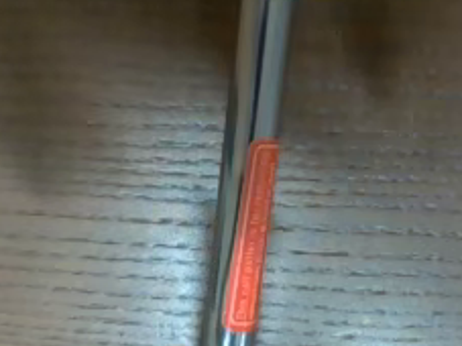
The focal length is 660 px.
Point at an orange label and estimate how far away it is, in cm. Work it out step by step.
Position in the image: (265, 149)
Endpoints: (238, 330), (264, 140)
Size in pixels = sqrt((264 - 238)^2 + (330 - 140)^2) = 192 px
Real size: about 3.5 cm
Depth = focal length * real size / size in pixels = 660 * 3.5 / 192 = 12.0 cm
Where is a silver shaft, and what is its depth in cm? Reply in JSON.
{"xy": [265, 5], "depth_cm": 11.0}
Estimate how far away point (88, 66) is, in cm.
13.7
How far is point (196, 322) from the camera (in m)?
0.158
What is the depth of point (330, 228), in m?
0.147
